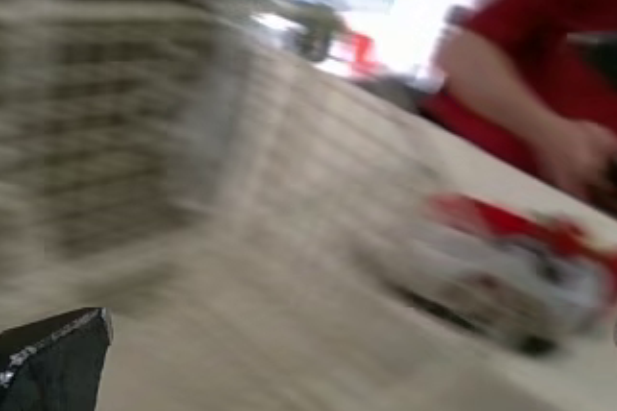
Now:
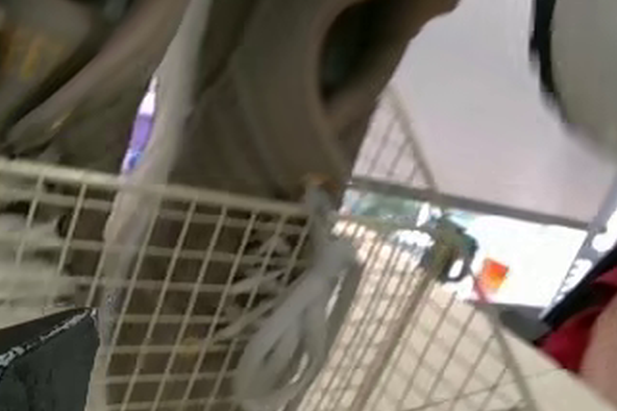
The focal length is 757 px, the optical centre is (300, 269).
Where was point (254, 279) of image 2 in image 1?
[159, 83]
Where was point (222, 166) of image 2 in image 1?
out of view
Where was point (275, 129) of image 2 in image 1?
out of view
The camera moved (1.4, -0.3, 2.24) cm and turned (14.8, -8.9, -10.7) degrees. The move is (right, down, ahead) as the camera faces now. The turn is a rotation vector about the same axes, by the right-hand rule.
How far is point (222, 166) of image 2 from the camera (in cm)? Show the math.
In image 1: out of view, so can't triangulate
Estimated depth ≈ 23.8 cm
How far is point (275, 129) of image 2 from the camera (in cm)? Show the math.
In image 1: out of view, so can't triangulate
Estimated depth ≈ 23.3 cm
